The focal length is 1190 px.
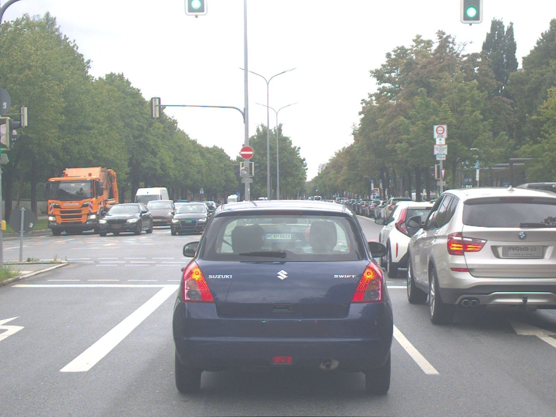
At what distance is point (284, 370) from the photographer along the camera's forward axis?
851 centimetres

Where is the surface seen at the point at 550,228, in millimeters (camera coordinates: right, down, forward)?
(3070, 221, 13372)

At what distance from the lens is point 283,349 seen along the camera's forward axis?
8519mm

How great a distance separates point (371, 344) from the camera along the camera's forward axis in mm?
8523

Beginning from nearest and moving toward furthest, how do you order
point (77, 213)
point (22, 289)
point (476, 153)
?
point (22, 289), point (77, 213), point (476, 153)

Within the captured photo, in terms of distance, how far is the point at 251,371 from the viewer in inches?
335

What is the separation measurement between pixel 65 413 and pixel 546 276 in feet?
21.9

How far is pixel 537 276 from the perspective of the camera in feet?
43.8

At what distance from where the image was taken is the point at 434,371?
10.6 meters

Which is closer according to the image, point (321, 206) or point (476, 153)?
point (321, 206)

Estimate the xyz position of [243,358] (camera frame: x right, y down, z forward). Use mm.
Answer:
(-247, 1057, 8444)

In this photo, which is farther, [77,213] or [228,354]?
[77,213]

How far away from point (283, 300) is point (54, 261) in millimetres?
19187

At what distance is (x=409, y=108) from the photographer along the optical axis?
73455 millimetres

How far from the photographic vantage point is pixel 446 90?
7452 cm

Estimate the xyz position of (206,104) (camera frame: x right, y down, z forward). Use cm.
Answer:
(-323, -465, 5357)

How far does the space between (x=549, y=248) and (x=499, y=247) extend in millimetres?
578

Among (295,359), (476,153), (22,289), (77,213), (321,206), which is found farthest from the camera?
(476,153)

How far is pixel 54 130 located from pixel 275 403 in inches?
2294

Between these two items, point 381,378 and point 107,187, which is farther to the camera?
point 107,187

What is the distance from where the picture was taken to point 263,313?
850 cm

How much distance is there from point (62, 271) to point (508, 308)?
12.9m

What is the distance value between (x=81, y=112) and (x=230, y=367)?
2610 inches
